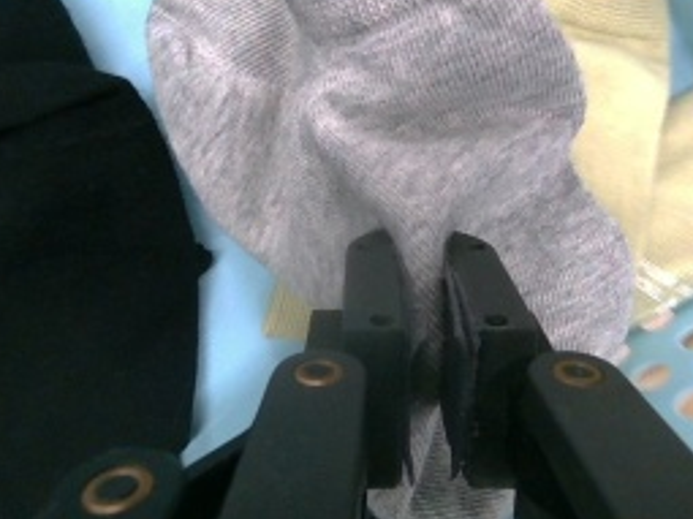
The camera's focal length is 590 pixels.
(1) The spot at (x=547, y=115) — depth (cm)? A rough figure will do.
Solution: roughly 11 centimetres
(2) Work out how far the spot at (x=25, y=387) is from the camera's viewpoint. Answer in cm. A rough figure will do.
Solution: roughly 15 centimetres
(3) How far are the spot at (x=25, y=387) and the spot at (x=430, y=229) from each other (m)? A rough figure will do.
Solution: roughly 0.11 metres
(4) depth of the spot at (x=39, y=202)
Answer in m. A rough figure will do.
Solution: roughly 0.13 metres
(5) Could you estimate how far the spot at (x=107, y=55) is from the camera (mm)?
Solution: roughly 145 millimetres
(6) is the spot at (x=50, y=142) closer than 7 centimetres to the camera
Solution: no
